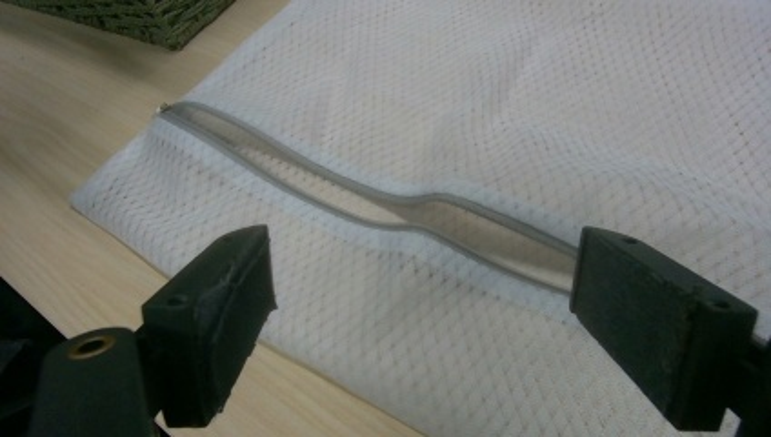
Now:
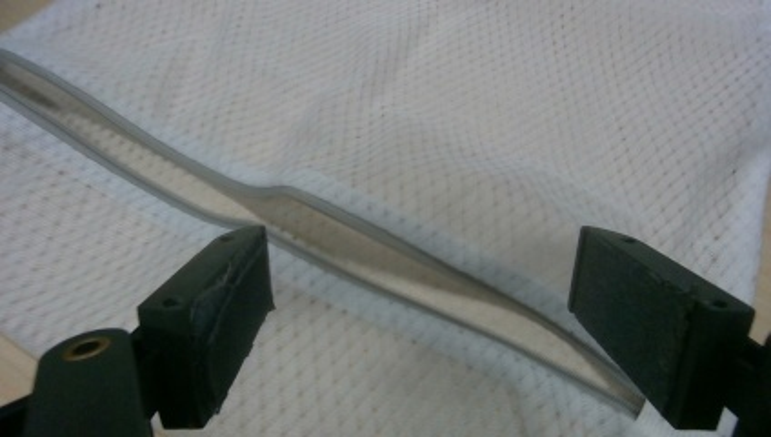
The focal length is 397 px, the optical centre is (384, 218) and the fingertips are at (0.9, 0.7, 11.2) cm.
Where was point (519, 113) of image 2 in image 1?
[629, 118]
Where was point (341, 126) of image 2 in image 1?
[471, 141]
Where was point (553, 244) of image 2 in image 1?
[691, 230]
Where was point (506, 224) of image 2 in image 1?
[641, 215]
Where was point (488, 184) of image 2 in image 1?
[618, 182]
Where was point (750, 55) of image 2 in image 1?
out of view
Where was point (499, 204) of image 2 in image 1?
[632, 198]
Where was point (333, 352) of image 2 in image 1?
[493, 331]
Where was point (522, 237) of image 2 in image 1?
[659, 225]
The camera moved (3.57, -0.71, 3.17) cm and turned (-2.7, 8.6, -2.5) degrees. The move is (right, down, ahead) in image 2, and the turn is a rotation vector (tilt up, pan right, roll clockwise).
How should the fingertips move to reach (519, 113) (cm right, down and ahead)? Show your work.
In image 1: (629, 118)
Lens distortion: small
Without the rotation = (629, 118) rotated by (2.7, -8.6, 2.5) degrees = (560, 115)
Shift in x = 560 - 519 = 41 px
Pixels from centre = 560 - 384 = 176 px
Depth = (focal length · move right - pixels from centre · move ahead) / shift = (397 · 3.57 - 176 · 3.17) / 41 = (1417.29 - 557.92) / 41 = 859.37 / 41 = 21.0 cm
Right of the camera = (x - centre x) · depth / focal length = (519 - 384) · 21.0 / 397 = 7.1 cm
Down from the camera = (y - centre y) · depth / focal length = (113 - 218) · 21.0 / 397 = -5.6 cm
From the fingertips = (right, down, depth) - fingertips = (7.1, -5.6, 21.0) - (0.9, 0.7, 11.2) = (6.2, -6.3, 9.8) cm
Between the fingers? no
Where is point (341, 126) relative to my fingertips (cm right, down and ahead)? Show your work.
In image 1: (471, 141)
Lens distortion: small
Without the rotation = (471, 141) rotated by (2.7, -8.6, 2.5) degrees = (414, 126)
Shift in x = 414 - 341 = 73 px
Pixels from centre = 414 - 384 = 30 px
Depth = (focal length · move right - pixels from centre · move ahead) / shift = (397 · 3.57 - 30 · 3.17) / 73 = (1417.29 - 95.1) / 73 = 1322.19 / 73 = 18.1 cm
Right of the camera = (x - centre x) · depth / focal length = (341 - 384) · 18.1 / 397 = -2.0 cm
Down from the camera = (y - centre y) · depth / focal length = (126 - 218) · 18.1 / 397 = -4.2 cm
From the fingertips = (right, down, depth) - fingertips = (-2.0, -4.2, 18.1) - (0.9, 0.7, 11.2) = (-2.9, -4.9, 6.9) cm
Between the fingers? no
